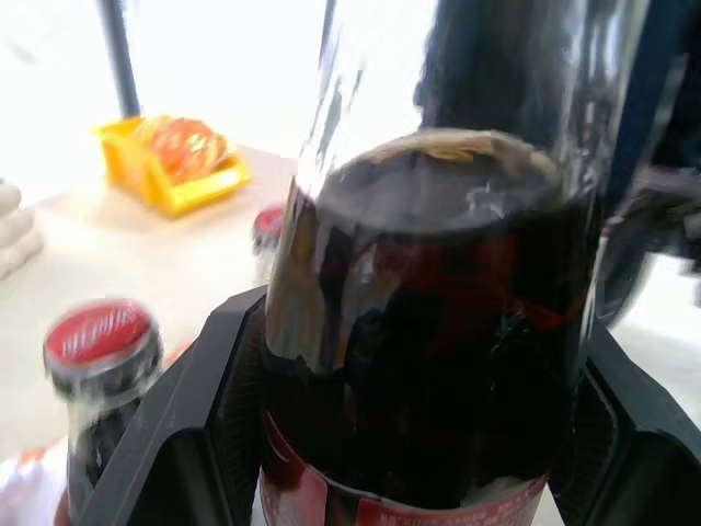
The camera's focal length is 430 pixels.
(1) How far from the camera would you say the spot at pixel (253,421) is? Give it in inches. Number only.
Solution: 2.8
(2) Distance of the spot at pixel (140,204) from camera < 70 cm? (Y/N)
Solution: Y
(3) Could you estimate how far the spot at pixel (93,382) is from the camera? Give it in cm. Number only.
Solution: 11.8
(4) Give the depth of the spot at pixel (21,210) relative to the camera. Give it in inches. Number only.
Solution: 16.6
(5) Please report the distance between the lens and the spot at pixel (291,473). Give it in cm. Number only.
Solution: 6.5
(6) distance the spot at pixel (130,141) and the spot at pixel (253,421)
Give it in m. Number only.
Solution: 0.531
